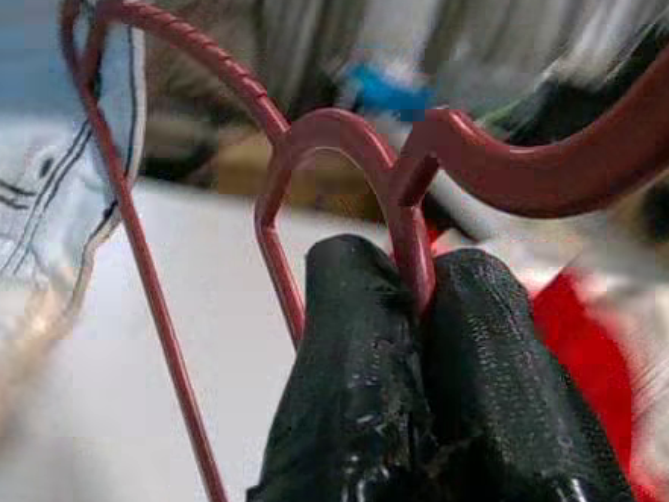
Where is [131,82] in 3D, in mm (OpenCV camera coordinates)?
(-70, -58, 213)

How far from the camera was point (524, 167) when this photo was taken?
66mm

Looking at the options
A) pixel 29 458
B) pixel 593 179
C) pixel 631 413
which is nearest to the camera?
pixel 593 179

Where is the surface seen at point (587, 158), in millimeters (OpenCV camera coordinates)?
(26, -10, 62)

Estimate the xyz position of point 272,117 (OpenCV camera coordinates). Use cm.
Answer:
(-1.4, -3.0, 13.7)

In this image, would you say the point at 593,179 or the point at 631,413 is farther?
the point at 631,413

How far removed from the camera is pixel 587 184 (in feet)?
0.204

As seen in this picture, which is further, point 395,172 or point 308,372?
point 395,172

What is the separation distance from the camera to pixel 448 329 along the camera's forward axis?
73 millimetres

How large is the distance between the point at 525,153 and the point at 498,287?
0.77 inches

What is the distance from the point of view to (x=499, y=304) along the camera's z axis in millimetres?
75

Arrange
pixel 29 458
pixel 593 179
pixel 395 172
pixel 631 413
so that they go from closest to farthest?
pixel 593 179 < pixel 395 172 < pixel 29 458 < pixel 631 413

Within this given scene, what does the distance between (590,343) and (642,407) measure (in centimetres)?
6.0

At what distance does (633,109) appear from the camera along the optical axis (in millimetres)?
62

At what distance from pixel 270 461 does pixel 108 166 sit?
180 mm

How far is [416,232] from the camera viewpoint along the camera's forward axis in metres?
0.088

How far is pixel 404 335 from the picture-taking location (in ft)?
0.234

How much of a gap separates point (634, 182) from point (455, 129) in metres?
0.022

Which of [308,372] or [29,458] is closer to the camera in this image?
[308,372]

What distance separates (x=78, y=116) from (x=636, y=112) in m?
0.215

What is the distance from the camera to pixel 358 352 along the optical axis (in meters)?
0.066

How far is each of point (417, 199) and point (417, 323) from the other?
20 millimetres

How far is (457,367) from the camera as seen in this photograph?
0.068 metres
